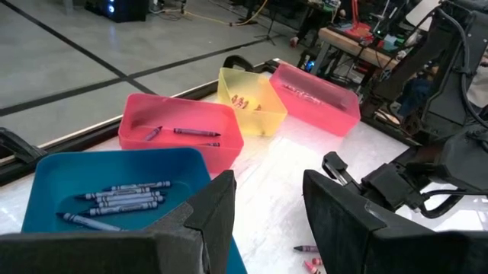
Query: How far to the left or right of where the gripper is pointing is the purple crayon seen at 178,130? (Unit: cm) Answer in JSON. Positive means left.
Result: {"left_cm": 13.5}
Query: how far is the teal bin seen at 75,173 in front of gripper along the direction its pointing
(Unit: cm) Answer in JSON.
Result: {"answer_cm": 16.9}
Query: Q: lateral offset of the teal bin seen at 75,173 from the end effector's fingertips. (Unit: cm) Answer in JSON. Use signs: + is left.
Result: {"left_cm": 21.9}
